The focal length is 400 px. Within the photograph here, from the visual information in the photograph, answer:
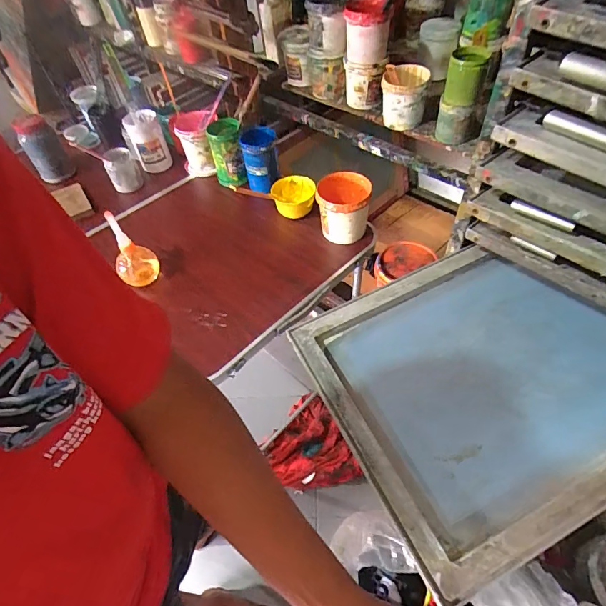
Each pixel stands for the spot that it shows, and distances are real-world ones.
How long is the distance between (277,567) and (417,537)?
280 mm

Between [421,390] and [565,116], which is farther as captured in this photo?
[421,390]

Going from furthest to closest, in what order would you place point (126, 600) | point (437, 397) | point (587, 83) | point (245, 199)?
point (245, 199) → point (437, 397) → point (587, 83) → point (126, 600)

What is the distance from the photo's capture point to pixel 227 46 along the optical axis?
1110 millimetres

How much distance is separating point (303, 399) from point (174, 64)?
1.323 meters

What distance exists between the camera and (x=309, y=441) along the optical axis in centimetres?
134.4

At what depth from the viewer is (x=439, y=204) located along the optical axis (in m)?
1.855

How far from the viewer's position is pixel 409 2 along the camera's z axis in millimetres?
1387

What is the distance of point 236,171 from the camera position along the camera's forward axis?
1.089 meters

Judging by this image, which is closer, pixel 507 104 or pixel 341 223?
pixel 507 104

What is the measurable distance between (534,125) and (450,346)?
37.9 centimetres

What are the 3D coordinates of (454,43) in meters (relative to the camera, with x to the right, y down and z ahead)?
(0.436, -0.749, 1.156)

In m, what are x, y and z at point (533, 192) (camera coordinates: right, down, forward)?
(0.344, -0.165, 0.599)

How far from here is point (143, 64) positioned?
1614 mm

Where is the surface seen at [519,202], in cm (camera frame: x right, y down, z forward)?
(34.8, -16.1, 64.4)

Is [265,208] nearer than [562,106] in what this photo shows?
No

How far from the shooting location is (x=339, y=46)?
1.078m

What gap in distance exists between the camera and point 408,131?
109.2 centimetres

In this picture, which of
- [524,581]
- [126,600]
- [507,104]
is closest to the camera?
[126,600]

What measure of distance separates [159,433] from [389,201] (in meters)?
1.640

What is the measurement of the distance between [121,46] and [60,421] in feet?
6.237

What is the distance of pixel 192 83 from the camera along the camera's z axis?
152.1 centimetres

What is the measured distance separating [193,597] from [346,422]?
702mm
